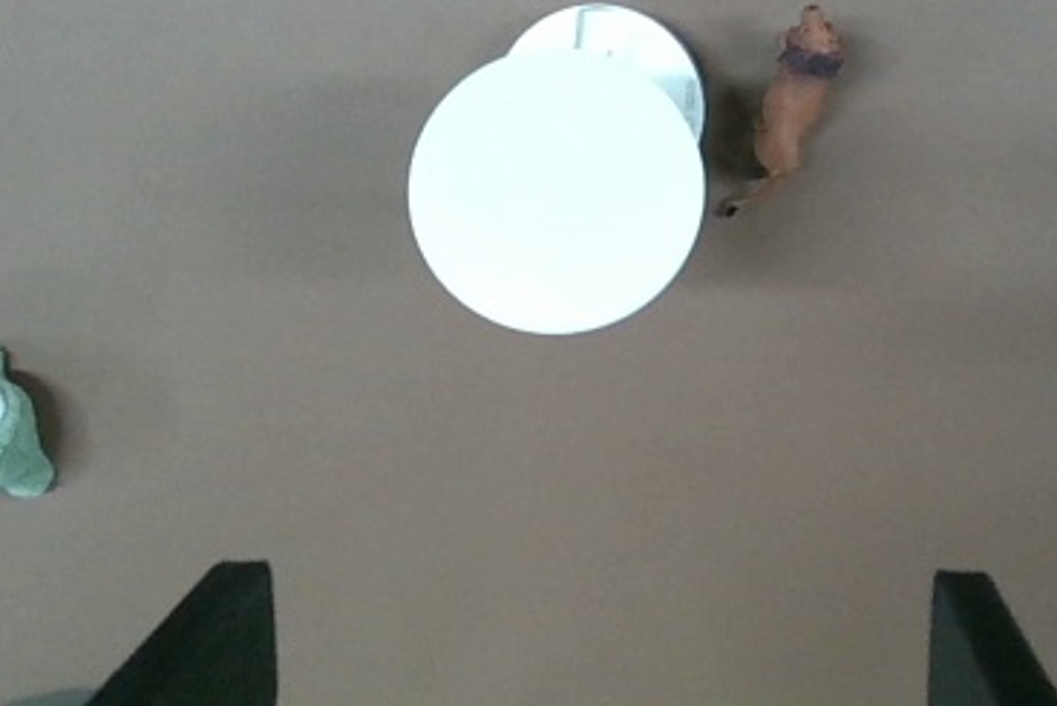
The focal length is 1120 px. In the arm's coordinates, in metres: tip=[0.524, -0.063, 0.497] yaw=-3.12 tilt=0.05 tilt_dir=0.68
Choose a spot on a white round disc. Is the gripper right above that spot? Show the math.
White round disc: pixel (554, 171)
Where the gripper would land: (692, 217)
Error right in the picture ≈ -0.048 m
Error up in the picture ≈ 0.046 m
Picture right, in the arm's axes = (cos(yaw), sin(yaw)) = (cos(-3.12), sin(-3.12)) = (-1.000, -0.022)
Picture up, in the arm's axes = (-sin(yaw), cos(yaw)) = (0.022, -1.000)
Move = error right × picture right + error up × picture up = -0.048 × (-1.000, -0.022) + 0.046 × (0.022, -1.000) = (0.049, -0.045) m
Target = tip + move = (0.524, -0.063) + (0.049, -0.045) = (0.573, -0.108) m
Length of the move = √(0.049² + (-0.045)²) = 0.067 m
Lined up (within 0.02 m)? 0.067 ≥ 0.02, so no
